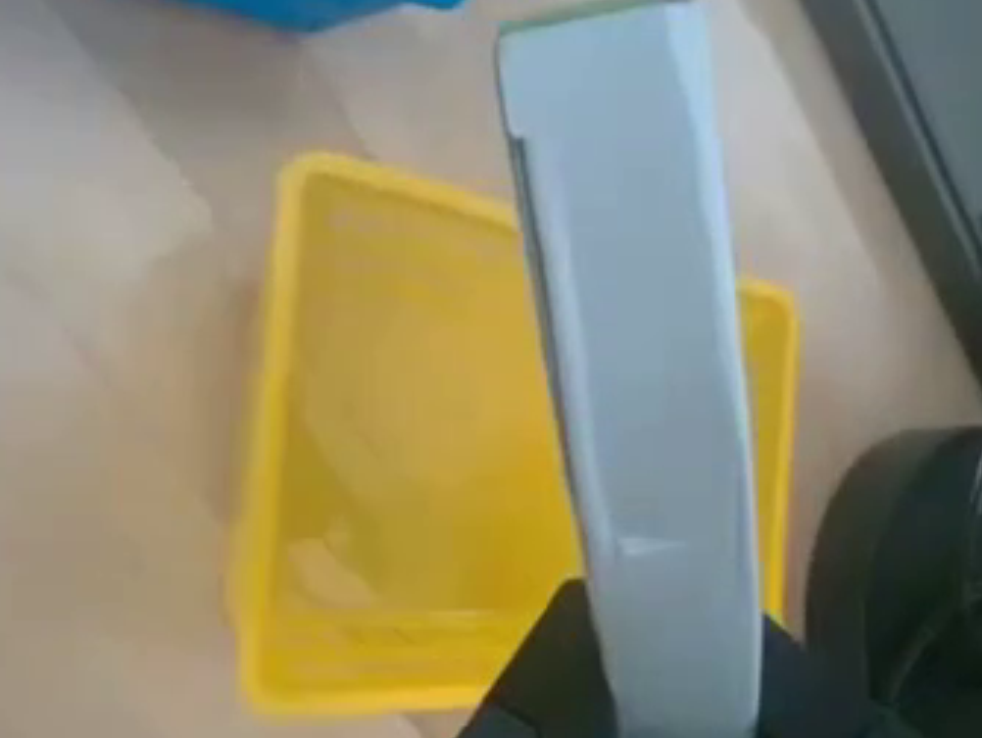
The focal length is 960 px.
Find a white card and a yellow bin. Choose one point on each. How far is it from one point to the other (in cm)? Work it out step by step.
White card: pixel (630, 333), depth ≈ 6.8 cm
Yellow bin: pixel (401, 480), depth ≈ 26.5 cm
Offset across the image ≈ 5.1 cm
Depth offset = 26.5 − 6.8 = 19.7 cm
Straight-line distance = √(offset across the image² + depth offset²) = √(5.1² + 19.7²) = 20.3 cm
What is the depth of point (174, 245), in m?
0.231
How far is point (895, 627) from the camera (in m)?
0.362
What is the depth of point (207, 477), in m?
0.236
